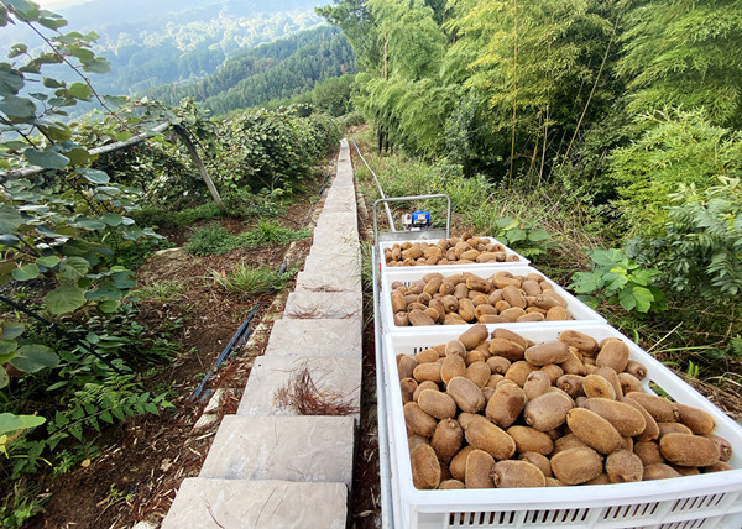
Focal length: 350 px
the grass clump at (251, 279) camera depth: 152.1cm.
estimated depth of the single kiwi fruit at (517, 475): 42.5cm.
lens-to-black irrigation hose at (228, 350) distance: 119.5cm.
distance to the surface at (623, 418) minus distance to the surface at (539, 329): -19.2cm.
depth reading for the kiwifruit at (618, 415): 45.3cm.
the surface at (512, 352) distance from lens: 58.7cm.
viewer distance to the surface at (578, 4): 167.0cm.
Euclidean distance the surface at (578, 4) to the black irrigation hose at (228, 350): 215.4cm.
